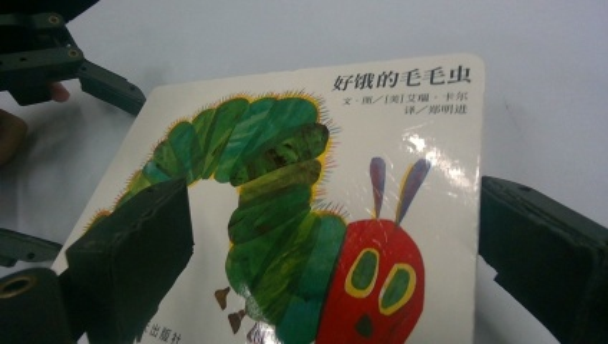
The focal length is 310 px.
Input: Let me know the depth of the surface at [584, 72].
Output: around 135 millimeters
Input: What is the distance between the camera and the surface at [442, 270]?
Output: around 81 millimeters
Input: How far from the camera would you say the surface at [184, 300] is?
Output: around 103 millimeters
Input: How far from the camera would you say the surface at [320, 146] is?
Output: around 113 millimeters
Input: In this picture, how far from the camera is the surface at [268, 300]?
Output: around 94 millimeters
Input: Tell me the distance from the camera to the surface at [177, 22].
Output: around 243 millimeters
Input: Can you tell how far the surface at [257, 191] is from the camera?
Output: around 115 millimeters
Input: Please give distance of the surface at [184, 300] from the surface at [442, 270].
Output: around 80 millimeters
